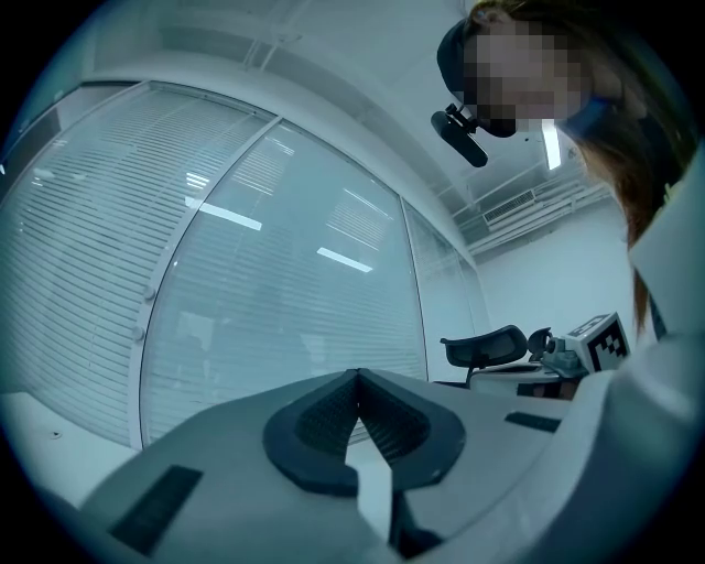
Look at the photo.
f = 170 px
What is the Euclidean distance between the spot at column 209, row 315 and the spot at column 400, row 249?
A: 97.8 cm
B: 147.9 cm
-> A
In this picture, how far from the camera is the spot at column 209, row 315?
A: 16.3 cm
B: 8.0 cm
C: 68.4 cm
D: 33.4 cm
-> D
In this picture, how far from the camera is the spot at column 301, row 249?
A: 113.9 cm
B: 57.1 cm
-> B
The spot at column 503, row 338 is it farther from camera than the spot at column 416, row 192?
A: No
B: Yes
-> A
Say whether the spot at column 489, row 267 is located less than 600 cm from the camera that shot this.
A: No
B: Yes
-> B
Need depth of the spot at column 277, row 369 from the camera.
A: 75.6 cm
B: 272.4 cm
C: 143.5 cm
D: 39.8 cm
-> D
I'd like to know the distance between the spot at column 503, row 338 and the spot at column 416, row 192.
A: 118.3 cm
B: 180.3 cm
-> B
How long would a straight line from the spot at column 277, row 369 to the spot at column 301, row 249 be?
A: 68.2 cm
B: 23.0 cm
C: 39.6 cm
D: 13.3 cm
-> C
